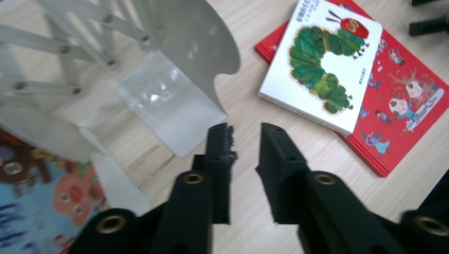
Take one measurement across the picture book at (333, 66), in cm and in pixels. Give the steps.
Actual span ≈ 12.6 cm
Endpoints: (280, 43), (367, 81)
Span in pixels = √((367 − 280)² + (81 − 43)²) = 95 px
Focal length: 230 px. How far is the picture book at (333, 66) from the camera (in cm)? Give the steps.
Distance = focal length × actual span ÷ span in pixels = 230 × 12.6 ÷ 95 = 30.5 cm
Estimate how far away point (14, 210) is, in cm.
16.5
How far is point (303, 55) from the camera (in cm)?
30.8
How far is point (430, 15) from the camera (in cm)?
36.7
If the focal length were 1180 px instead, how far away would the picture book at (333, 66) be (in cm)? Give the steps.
Distance = focal length × actual span ÷ span in pixels = 1180 × 12.6 ÷ 95 = 156.5 cm
